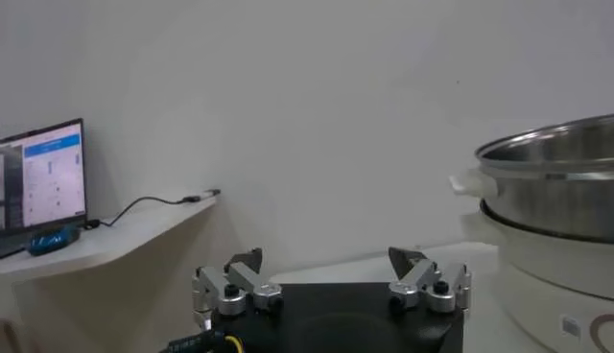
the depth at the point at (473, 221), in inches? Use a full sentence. Measured from the camera, the point at (473, 221) is 16.0 inches away.
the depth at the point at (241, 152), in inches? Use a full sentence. Measured from the camera, the point at (241, 152) is 27.6 inches away.
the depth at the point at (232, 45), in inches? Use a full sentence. Measured from the camera, the point at (232, 45) is 26.1 inches away.
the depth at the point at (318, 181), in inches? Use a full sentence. Measured from the camera, the point at (318, 181) is 27.0 inches away.
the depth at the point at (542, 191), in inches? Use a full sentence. Measured from the camera, the point at (542, 191) is 11.5 inches away.
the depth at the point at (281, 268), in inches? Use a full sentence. Measured from the camera, the point at (281, 268) is 28.9 inches away.
